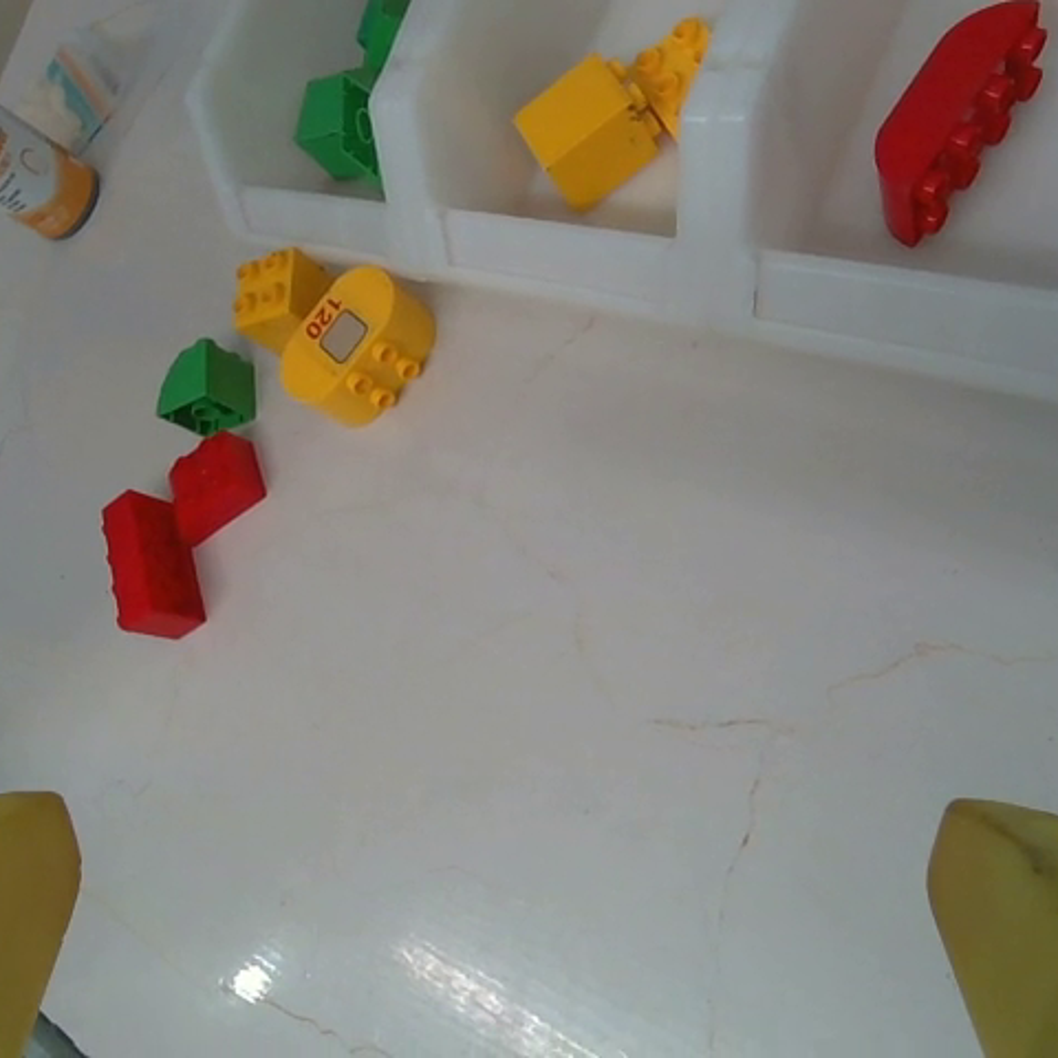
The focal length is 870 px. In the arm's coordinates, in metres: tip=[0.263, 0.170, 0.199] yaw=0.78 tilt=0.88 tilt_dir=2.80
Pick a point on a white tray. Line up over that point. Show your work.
White tray: at (792, 104)
Going straight down, the gripper lands at: (803, 815)
Offset right in the image ~ 0.026 m
Offset up in the image ~ 0.191 m
Image right, in the arm's axes = (cos(yaw), sin(yaw)) = (cos(0.78), sin(0.78)) = (0.711, 0.703)
Image up, in the arm's axes = (-sin(yaw), cos(yaw)) = (-0.703, 0.711)
Move = offset right * image right + offset up * image up = 0.026 * (0.711, 0.703) + 0.191 * (-0.703, 0.711) = (-0.116, 0.154) m
Target = tip + move = (0.263, 0.170) + (-0.116, 0.154) = (0.147, 0.324) m
Distance to move = sqrt((-0.116)**2 + 0.154**2) = 0.193 m
Lined up before moving (within 0.02 m)? 0.193 >= 0.02, so no
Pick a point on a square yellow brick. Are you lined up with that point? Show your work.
Square yellow brick: at (591, 131)
Going straight down, the gripper lands at: (803, 815)
Offset right in the image ~ -0.044 m
Offset up in the image ~ 0.230 m
Image right, in the arm's axes = (cos(yaw), sin(yaw)) = (cos(0.78), sin(0.78)) = (0.711, 0.703)
Image up, in the arm's axes = (-sin(yaw), cos(yaw)) = (-0.703, 0.711)
Move = offset right * image right + offset up * image up = -0.044 * (0.711, 0.703) + 0.230 * (-0.703, 0.711) = (-0.193, 0.133) m
Target = tip + move = (0.263, 0.170) + (-0.193, 0.133) = (0.070, 0.303) m
Distance to move = sqrt((-0.193)**2 + 0.133**2) = 0.234 m
Lined up (within 0.02 m)? 0.234 >= 0.02, so no
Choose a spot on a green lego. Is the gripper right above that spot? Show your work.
Green lego: at (210, 386)
Going straight down, the gripper lands at: (803, 815)
Offset right in the image ~ -0.229 m
Offset up in the image ~ 0.176 m
Image right, in the arm's axes = (cos(yaw), sin(yaw)) = (cos(0.78), sin(0.78)) = (0.711, 0.703)
Image up, in the arm's axes = (-sin(yaw), cos(yaw)) = (-0.703, 0.711)
Move = offset right * image right + offset up * image up = -0.229 * (0.711, 0.703) + 0.176 * (-0.703, 0.711) = (-0.287, -0.036) m
Target = tip + move = (0.263, 0.170) + (-0.287, -0.036) = (-0.024, 0.134) m
Distance to move = sqrt((-0.287)**2 + (-0.036)**2) = 0.289 m
Lined up (within 0.02 m)? 0.289 >= 0.02, so no
